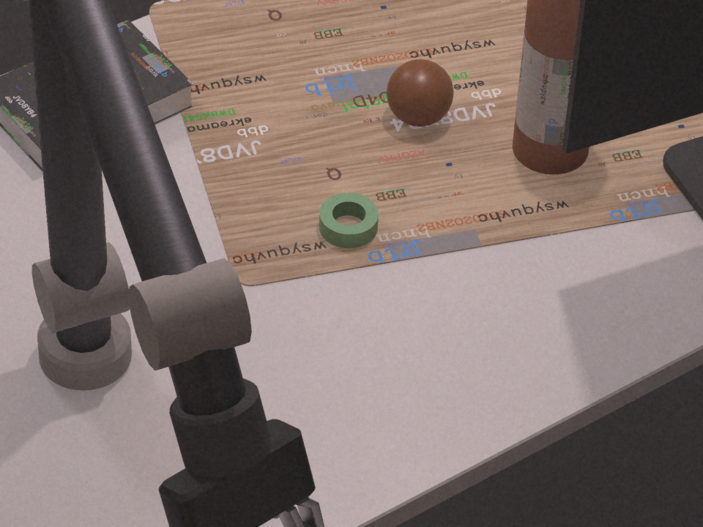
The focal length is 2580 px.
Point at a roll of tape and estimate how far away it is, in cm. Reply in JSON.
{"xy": [346, 232], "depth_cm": 244.2}
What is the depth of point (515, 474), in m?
3.123
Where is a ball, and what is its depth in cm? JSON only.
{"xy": [419, 92], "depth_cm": 252.6}
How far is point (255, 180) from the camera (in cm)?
251.4
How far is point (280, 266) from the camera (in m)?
2.435
